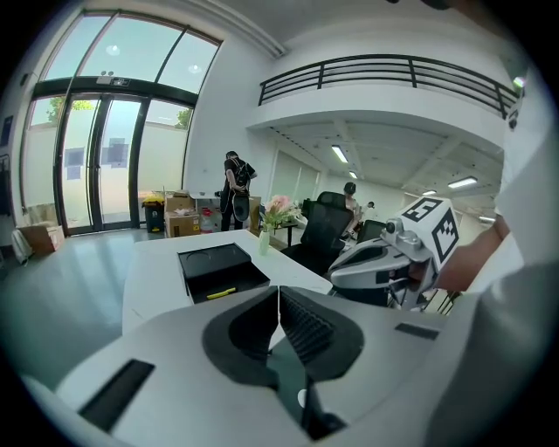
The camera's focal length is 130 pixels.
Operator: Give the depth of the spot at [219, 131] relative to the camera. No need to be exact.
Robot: The spot at [219, 131] lies at roughly 91 inches from the camera.
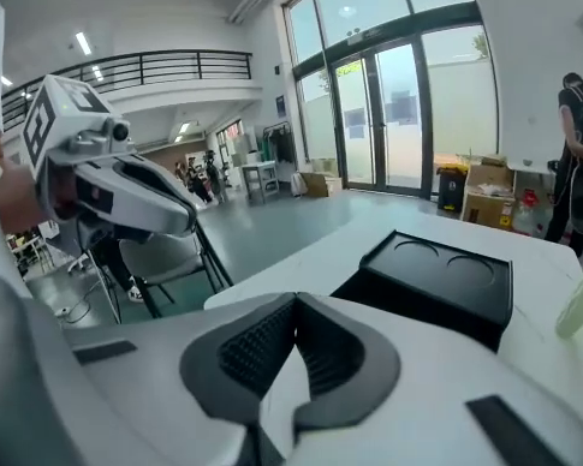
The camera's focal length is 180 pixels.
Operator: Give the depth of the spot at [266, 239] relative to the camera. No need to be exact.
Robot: The spot at [266, 239] lies at roughly 91 inches from the camera.
